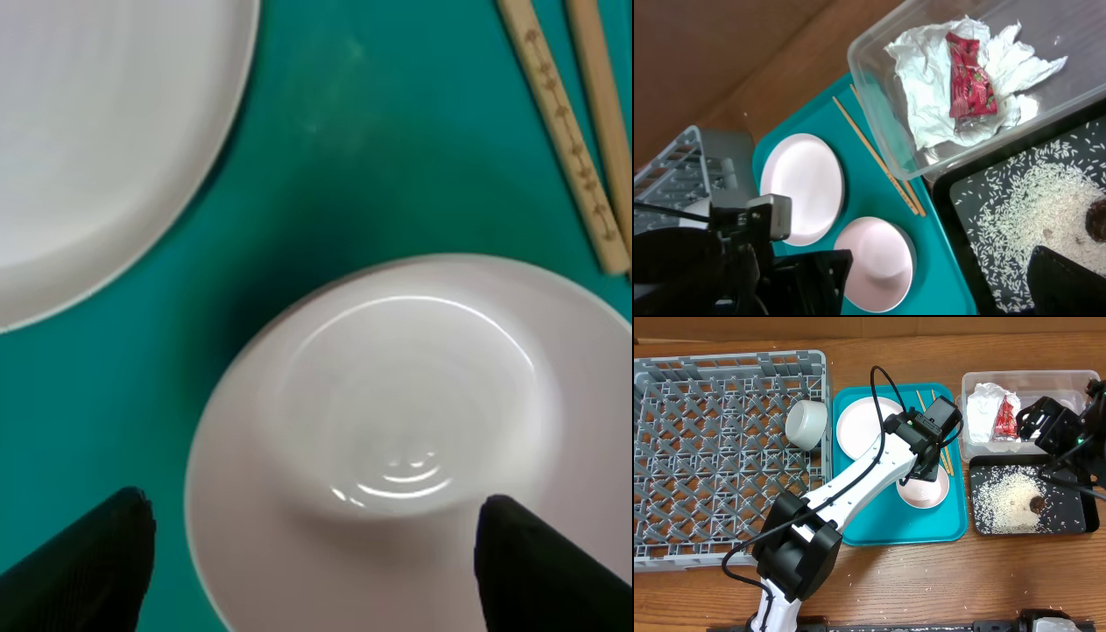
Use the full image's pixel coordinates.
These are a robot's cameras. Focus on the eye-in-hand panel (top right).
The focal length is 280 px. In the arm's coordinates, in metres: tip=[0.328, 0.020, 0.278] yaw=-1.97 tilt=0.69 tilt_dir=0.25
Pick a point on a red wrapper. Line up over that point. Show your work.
Red wrapper: at (968, 78)
Spot straight below the gripper: (995, 207)
Offset right in the image ≈ -0.020 m
Offset up in the image ≈ 0.149 m
Image right, in the arm's axes = (cos(yaw), sin(yaw)) = (cos(-1.97), sin(-1.97)) = (-0.389, -0.921)
Image up, in the arm's axes = (-sin(yaw), cos(yaw)) = (0.921, -0.389)
Move = offset right × image right + offset up × image up = -0.020 × (-0.389, -0.921) + 0.149 × (0.921, -0.389) = (0.145, -0.040) m
Target = tip + move = (0.328, 0.020) + (0.145, -0.040) = (0.473, -0.020) m
Distance to move = √(0.145² + (-0.040)²) = 0.150 m
Lined up before moving (within 0.02 m)? 0.150 ≥ 0.02, so no
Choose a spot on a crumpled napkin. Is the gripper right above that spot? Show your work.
Crumpled napkin: at (929, 78)
Spot straight below the gripper: (995, 207)
Offset right in the image ≈ -0.077 m
Offset up in the image ≈ 0.167 m
Image right, in the arm's axes = (cos(yaw), sin(yaw)) = (cos(-1.97), sin(-1.97)) = (-0.389, -0.921)
Image up, in the arm's axes = (-sin(yaw), cos(yaw)) = (0.921, -0.389)
Move = offset right × image right + offset up × image up = -0.077 × (-0.389, -0.921) + 0.167 × (0.921, -0.389) = (0.184, 0.006) m
Target = tip + move = (0.328, 0.020) + (0.184, 0.006) = (0.512, 0.026) m
Distance to move = √(0.184² + 0.006²) = 0.184 m
Lined up (within 0.02 m)? 0.184 ≥ 0.02, so no
